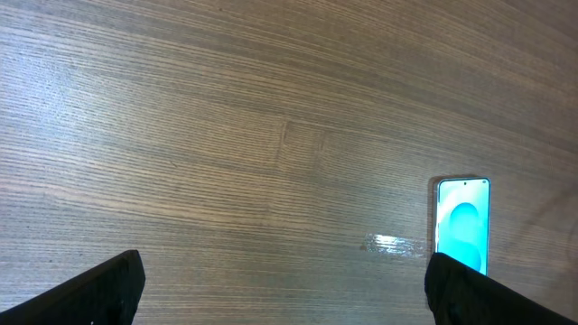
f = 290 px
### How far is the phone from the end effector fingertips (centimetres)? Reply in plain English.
The gap is 28.2 centimetres.

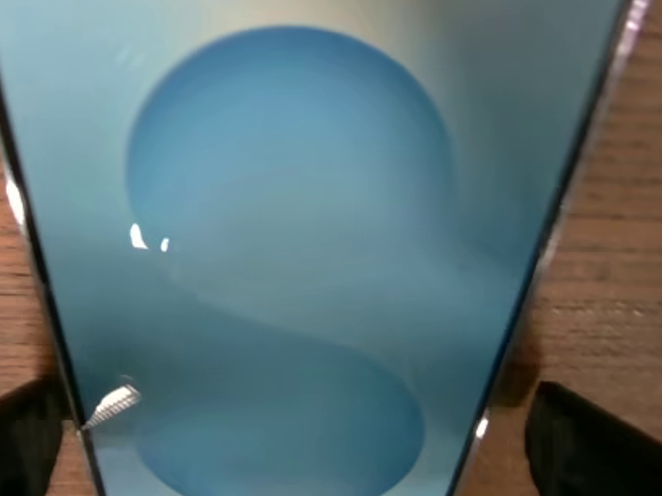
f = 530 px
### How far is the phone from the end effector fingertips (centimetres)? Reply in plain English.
The gap is 5.7 centimetres.

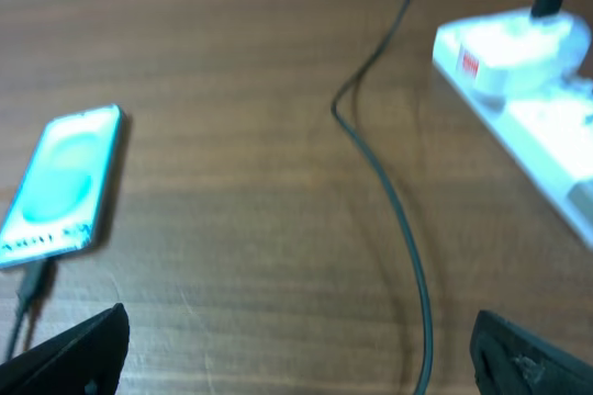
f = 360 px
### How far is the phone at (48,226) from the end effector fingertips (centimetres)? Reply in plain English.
The gap is 21.5 centimetres.

